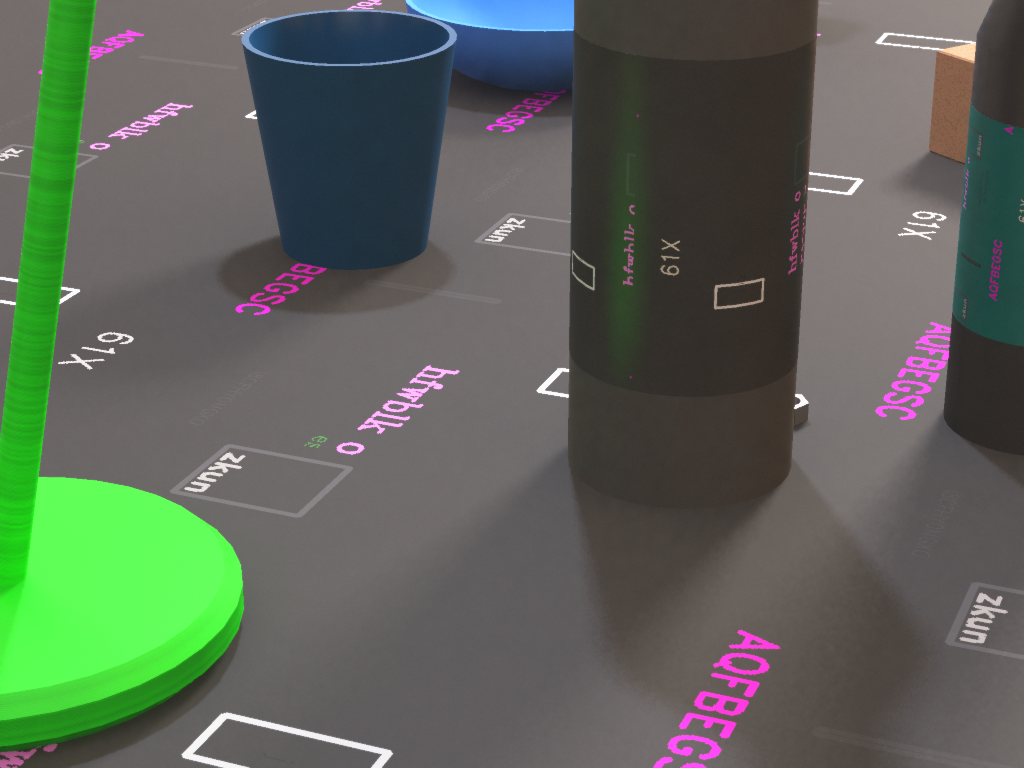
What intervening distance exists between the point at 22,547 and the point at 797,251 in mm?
259

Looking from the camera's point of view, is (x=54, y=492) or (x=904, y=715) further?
(x=54, y=492)

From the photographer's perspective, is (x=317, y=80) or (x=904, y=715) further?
(x=317, y=80)

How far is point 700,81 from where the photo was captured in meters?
0.676

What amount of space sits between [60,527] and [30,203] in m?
0.120

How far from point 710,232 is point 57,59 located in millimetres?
213

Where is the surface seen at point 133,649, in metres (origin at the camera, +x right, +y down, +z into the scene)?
(-0.103, 0.073, 0.617)

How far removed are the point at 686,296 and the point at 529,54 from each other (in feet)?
1.455

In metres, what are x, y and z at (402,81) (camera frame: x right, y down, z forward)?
(-0.043, -0.120, 0.894)

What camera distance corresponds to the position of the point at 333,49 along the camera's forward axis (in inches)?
37.96

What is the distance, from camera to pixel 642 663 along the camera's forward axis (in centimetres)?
64.5

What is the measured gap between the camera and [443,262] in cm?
94.0

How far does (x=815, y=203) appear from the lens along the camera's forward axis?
1010mm

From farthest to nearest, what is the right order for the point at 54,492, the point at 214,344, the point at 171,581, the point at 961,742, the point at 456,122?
the point at 456,122 → the point at 214,344 → the point at 54,492 → the point at 171,581 → the point at 961,742

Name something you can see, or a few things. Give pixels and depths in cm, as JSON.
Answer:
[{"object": "cup", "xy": [351, 130], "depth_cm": 89.8}]

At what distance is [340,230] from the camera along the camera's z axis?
92.2 cm

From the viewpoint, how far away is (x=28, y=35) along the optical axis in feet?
4.156

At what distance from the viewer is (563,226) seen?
98.1 cm
